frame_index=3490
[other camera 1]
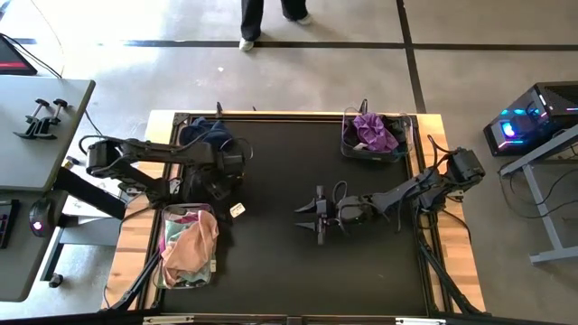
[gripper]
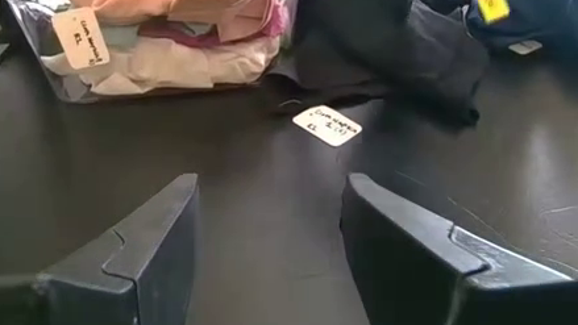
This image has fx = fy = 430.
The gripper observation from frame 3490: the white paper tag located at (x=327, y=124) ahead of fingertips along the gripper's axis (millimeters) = 237
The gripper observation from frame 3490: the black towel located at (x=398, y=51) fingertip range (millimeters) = 328
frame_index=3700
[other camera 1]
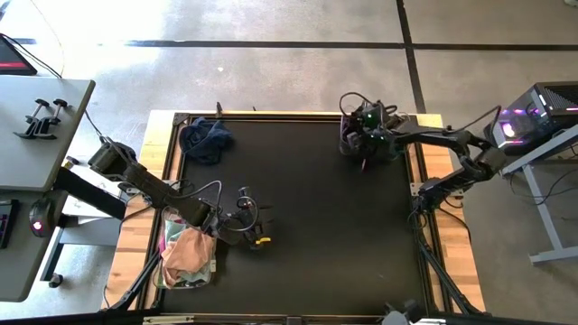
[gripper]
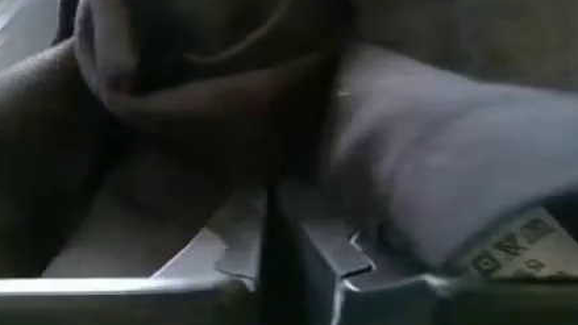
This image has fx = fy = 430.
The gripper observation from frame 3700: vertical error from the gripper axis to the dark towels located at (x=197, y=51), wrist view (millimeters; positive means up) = +33
